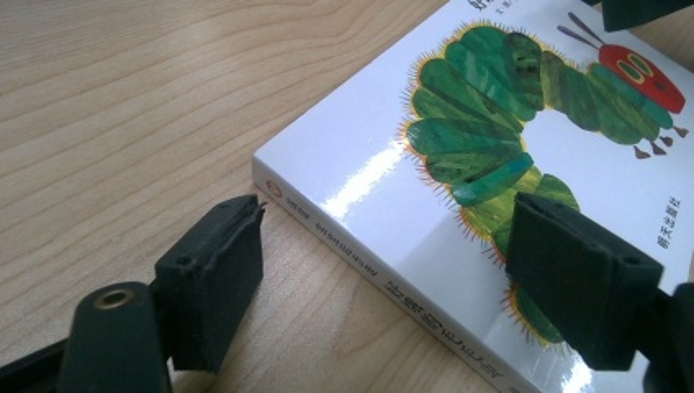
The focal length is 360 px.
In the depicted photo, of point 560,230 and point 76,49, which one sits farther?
point 76,49

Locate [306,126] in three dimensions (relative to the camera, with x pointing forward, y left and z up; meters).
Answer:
(0.115, 0.013, 0.022)

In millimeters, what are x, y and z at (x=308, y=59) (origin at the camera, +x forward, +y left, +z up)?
(155, 17, 60)

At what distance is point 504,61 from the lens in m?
0.15

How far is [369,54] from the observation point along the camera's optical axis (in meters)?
0.17

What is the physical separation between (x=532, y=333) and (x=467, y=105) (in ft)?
0.25

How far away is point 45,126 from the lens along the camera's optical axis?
112mm

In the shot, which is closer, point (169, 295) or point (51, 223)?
point (169, 295)

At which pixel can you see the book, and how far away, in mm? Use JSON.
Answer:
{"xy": [491, 107], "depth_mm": 129}

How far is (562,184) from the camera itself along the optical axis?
11.5 centimetres

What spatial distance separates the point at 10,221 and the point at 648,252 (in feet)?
0.61

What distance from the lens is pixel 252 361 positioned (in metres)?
0.09

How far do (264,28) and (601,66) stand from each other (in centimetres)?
15.9

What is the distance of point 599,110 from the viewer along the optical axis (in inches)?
5.83

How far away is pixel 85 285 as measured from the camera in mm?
93

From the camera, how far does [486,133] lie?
11.9 centimetres

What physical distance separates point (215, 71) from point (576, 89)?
15.2 cm
